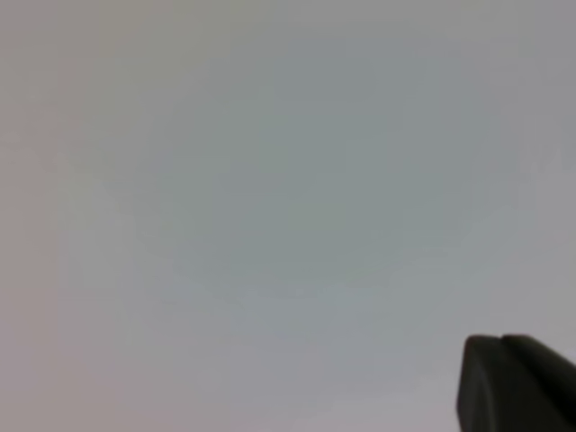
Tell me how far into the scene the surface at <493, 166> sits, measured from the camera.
~34.3 centimetres
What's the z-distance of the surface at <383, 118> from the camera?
~34.2 centimetres
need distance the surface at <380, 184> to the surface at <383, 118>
~4.2 centimetres
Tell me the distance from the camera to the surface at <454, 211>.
~35.0 centimetres
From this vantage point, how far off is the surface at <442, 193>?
~34.9 centimetres
